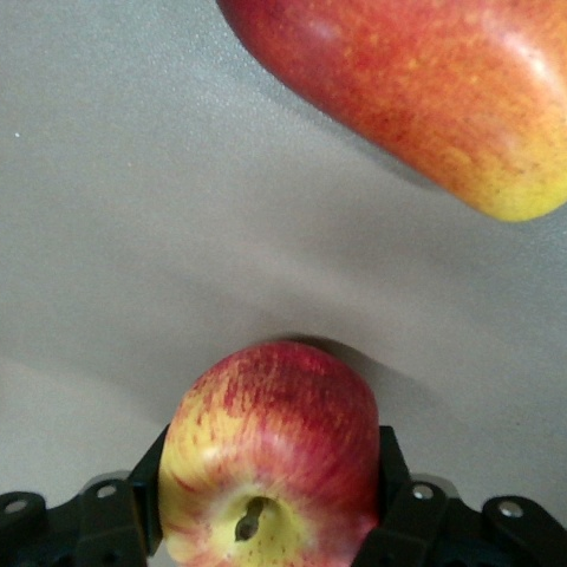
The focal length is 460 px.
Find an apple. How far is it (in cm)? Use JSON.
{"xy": [271, 461], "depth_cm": 11.5}
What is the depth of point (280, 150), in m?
0.15
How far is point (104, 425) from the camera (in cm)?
19.5
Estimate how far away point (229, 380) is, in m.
0.13
